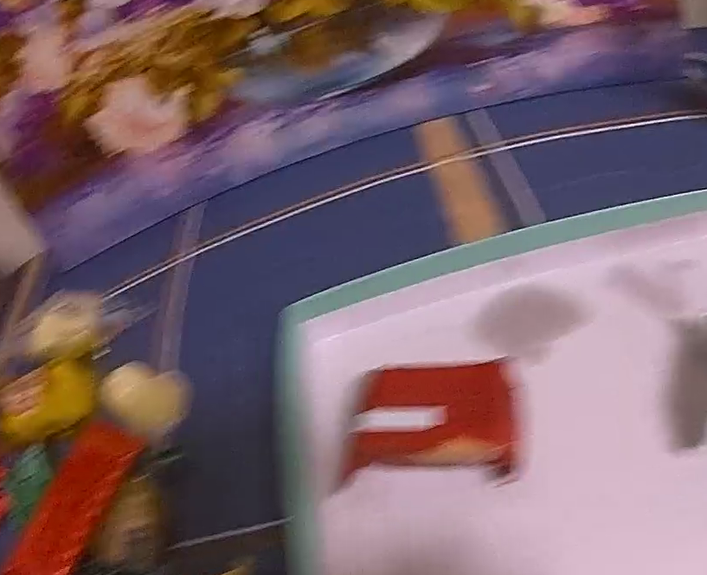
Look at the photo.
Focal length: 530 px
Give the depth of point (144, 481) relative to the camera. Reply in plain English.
Point (144, 481) appears at a camera distance of 247 mm.
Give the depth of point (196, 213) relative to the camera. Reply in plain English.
Point (196, 213) appears at a camera distance of 436 mm.
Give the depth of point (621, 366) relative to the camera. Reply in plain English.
Point (621, 366) appears at a camera distance of 218 mm.
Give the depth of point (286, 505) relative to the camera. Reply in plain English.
Point (286, 505) appears at a camera distance of 231 mm.
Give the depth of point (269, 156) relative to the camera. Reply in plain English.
Point (269, 156) appears at a camera distance of 424 mm.
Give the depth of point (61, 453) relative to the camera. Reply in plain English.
Point (61, 453) appears at a camera distance of 305 mm.
